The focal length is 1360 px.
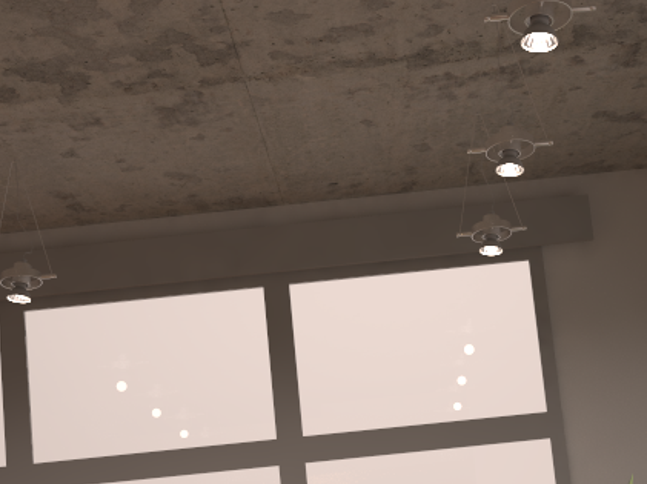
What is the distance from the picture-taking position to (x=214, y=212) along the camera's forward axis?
531 cm

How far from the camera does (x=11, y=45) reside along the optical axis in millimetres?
3716

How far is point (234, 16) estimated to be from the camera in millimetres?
3659

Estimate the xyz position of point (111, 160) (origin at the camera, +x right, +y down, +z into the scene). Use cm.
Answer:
(-71, -27, 465)

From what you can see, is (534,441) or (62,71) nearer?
(62,71)

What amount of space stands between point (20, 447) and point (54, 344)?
41 cm

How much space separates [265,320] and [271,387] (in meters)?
0.26

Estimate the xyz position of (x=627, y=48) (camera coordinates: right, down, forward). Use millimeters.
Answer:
(909, -573, 4091)

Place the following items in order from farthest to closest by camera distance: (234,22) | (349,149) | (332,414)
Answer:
1. (332,414)
2. (349,149)
3. (234,22)

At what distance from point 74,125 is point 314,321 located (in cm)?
131

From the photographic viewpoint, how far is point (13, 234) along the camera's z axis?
5332mm

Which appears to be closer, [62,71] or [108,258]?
[62,71]

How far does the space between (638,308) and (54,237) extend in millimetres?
2259

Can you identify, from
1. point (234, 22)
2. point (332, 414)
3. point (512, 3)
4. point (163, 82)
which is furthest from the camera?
point (332, 414)

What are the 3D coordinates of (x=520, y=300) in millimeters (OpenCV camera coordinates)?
(748, 223, 5136)

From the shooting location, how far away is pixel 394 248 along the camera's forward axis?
17.0 feet

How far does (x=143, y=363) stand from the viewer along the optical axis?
5162mm

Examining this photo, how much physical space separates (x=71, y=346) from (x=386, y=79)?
5.85 ft

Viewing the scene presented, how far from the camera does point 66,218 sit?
206 inches

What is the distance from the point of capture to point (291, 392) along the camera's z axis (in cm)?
509

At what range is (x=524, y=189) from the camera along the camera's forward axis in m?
5.25

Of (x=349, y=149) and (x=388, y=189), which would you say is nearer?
(x=349, y=149)

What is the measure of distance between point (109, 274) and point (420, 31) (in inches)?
74.1
